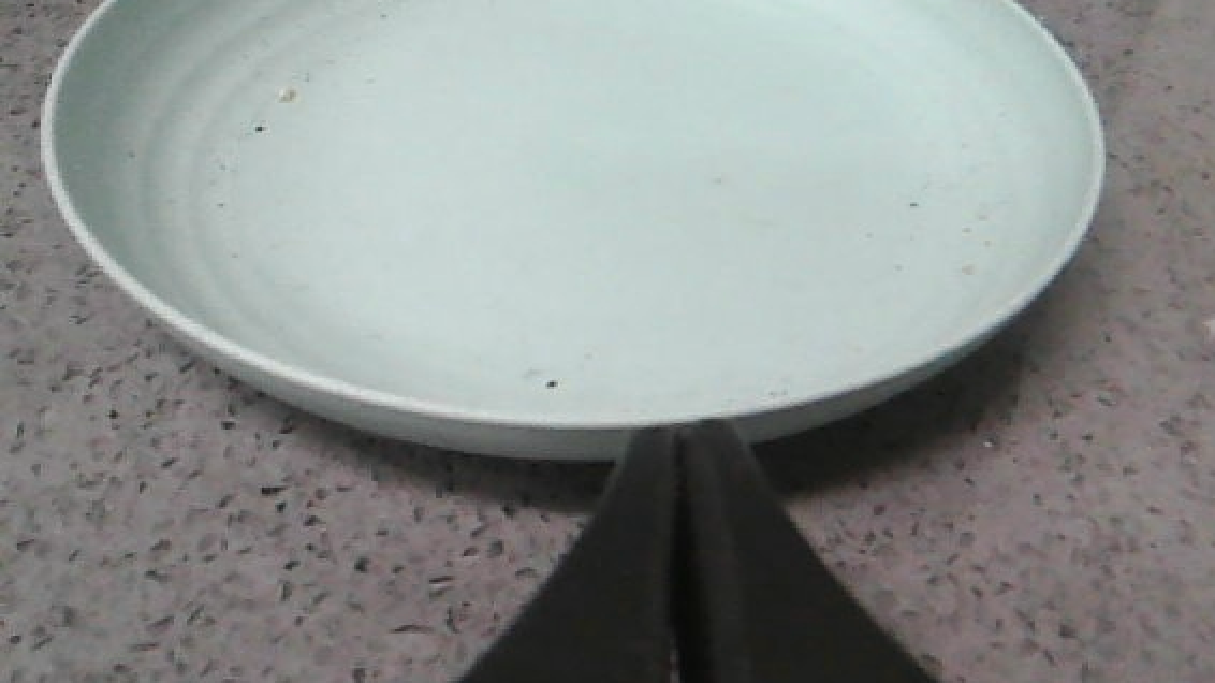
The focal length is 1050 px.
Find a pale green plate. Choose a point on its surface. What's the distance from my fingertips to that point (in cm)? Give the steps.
Where the fingertips would meet: at (701, 503), depth ~ 11.7 cm
Pale green plate: at (557, 132), depth ~ 23.7 cm
Ahead = object depth - fingertip depth = 23.7 - 11.7 = 12.0 cm
Right of the fingertips ~ -3.2 cm
Down from the fingertips ~ -5.1 cm
Distance = sqrt(ahead**2 + right**2 + down**2) = sqrt(12.0**2 + (-3.2)**2 + (-5.1)**2) = 13.4 cm
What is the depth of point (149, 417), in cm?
17.0
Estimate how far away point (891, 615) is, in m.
0.152
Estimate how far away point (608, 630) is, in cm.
7.5
